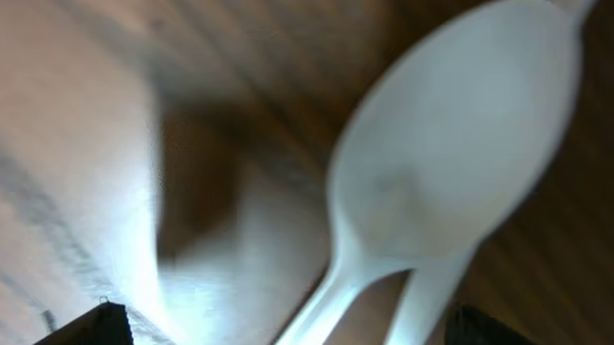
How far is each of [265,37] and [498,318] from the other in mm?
94

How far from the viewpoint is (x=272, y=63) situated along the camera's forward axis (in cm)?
9.6

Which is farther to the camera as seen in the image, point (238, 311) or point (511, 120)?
point (238, 311)

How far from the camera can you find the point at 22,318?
11.4cm

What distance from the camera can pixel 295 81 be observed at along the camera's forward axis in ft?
0.32

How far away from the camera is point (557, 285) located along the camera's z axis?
11.2 cm

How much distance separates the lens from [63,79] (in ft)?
0.31

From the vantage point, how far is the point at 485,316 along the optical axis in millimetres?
86

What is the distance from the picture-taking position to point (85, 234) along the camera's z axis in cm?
10.7

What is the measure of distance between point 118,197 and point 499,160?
0.09 meters

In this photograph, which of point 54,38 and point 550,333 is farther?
point 550,333

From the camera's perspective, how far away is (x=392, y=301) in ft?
0.37

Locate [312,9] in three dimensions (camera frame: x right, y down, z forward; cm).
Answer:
(0.1, -3.5, 9.3)

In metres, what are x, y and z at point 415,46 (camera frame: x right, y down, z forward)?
(0.024, -0.028, 0.095)

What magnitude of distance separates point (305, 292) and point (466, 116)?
5.9cm

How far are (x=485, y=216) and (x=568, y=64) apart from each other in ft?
0.12

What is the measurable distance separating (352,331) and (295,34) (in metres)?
0.08

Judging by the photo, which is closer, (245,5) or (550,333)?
(245,5)

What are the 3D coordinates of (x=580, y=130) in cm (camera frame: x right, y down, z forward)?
(6.3, -1.0, 10.1)

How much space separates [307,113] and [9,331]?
10.4 cm

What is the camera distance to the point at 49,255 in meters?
0.11
